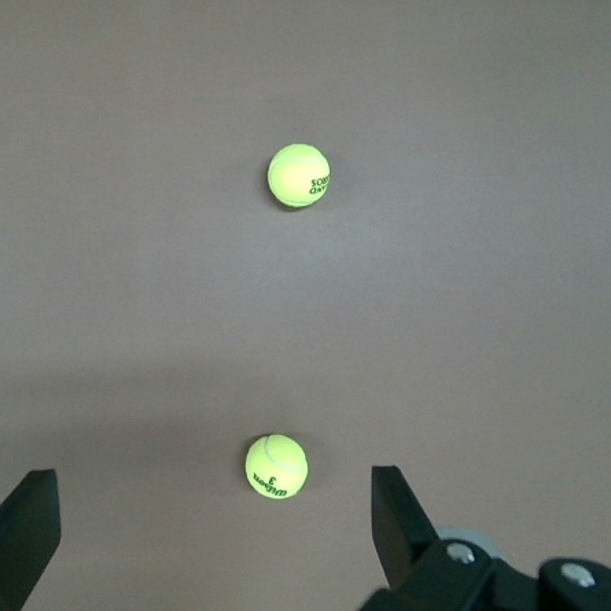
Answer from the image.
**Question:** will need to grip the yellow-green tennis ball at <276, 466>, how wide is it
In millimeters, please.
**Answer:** Around 64 mm across.

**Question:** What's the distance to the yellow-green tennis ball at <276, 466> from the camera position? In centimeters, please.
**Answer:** 54.8 cm from the camera.

